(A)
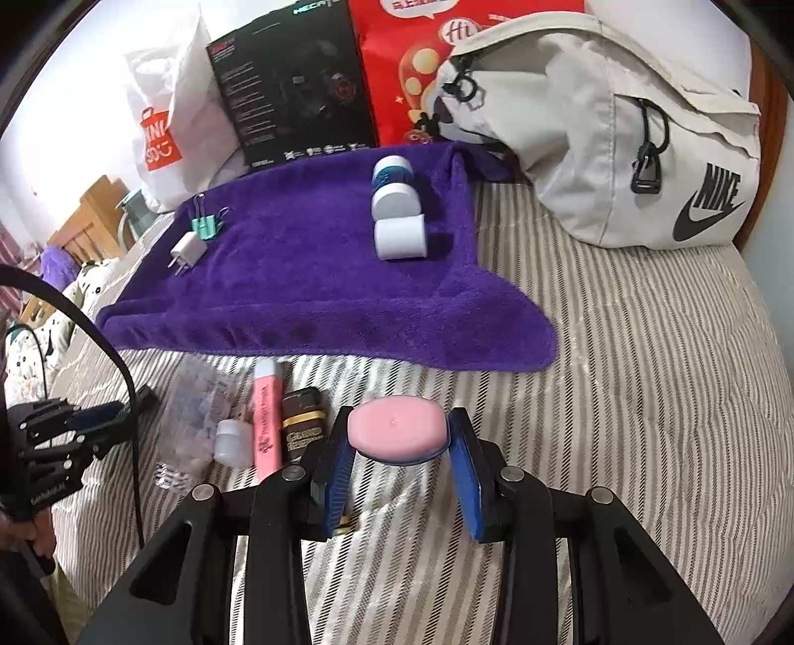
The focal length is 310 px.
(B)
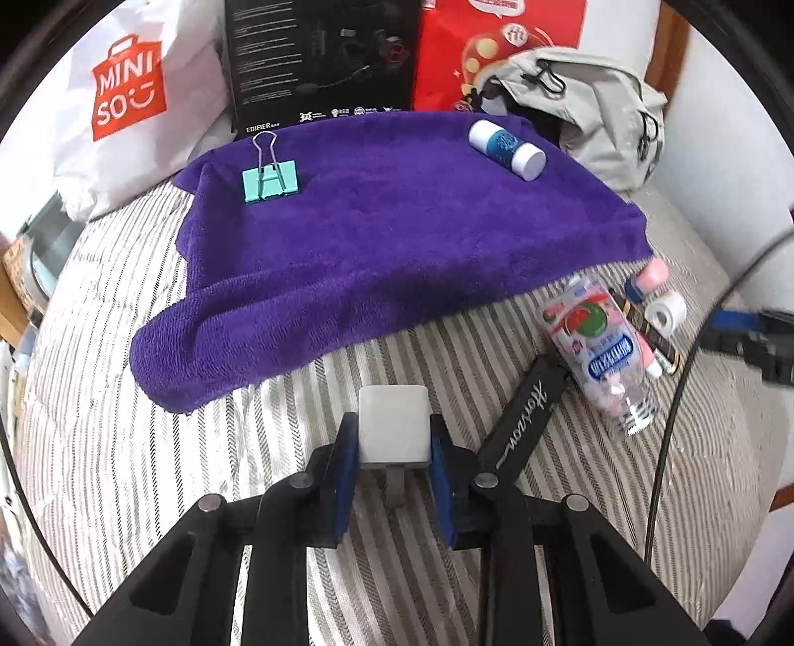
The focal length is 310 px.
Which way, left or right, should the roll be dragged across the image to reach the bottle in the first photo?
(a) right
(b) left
b
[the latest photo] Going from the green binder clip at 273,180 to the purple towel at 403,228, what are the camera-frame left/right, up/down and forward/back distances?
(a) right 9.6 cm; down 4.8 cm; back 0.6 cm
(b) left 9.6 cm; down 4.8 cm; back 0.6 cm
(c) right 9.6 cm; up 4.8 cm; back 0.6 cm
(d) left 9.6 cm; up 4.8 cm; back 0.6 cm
a
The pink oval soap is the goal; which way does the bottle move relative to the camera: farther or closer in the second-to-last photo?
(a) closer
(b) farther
a
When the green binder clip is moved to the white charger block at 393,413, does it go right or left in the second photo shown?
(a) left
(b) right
b
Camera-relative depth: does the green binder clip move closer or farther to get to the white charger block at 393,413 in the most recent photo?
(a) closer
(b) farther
a
